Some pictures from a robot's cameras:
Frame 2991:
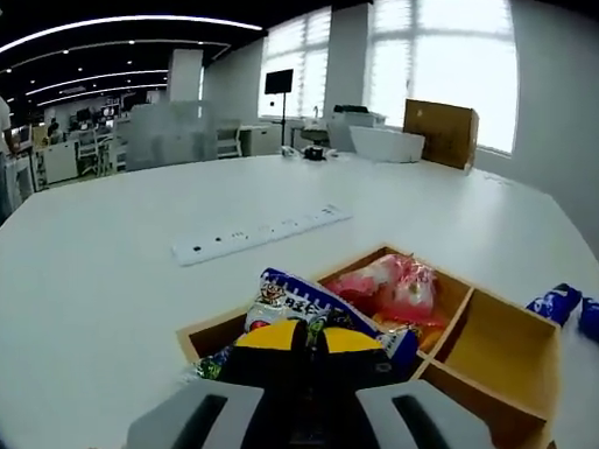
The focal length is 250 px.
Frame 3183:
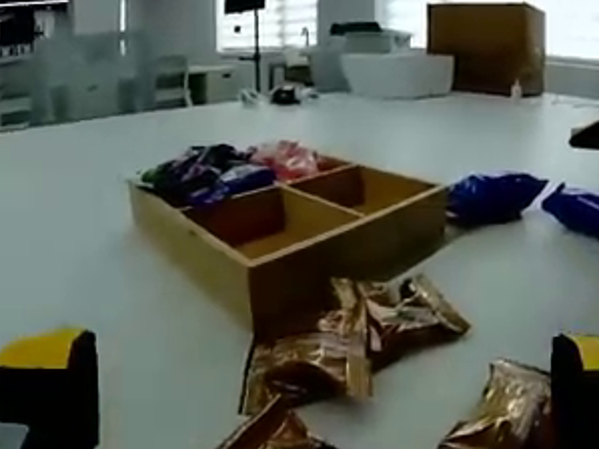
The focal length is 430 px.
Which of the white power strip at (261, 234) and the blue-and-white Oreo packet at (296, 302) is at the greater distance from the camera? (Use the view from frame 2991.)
white power strip
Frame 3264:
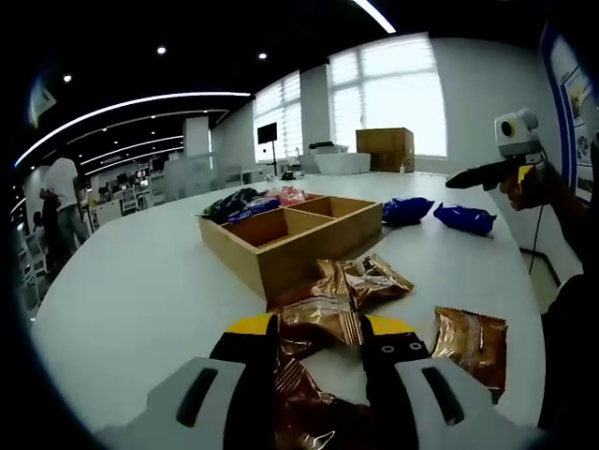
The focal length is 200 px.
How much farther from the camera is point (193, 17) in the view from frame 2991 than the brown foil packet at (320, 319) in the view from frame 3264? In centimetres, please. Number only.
233.7
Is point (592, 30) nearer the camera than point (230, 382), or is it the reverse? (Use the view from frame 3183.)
point (230, 382)
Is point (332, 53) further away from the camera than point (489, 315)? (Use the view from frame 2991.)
yes
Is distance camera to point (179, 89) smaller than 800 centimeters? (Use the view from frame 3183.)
yes
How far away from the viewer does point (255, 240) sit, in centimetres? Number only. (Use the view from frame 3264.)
25.0
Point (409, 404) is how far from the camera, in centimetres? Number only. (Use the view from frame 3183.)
19.0
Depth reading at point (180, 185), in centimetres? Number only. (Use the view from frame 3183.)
32.5
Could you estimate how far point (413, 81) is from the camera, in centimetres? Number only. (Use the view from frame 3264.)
175.4
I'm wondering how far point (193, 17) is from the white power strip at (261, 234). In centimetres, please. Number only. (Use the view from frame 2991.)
411.0
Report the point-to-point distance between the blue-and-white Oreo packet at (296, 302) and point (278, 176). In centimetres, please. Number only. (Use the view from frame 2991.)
54.8
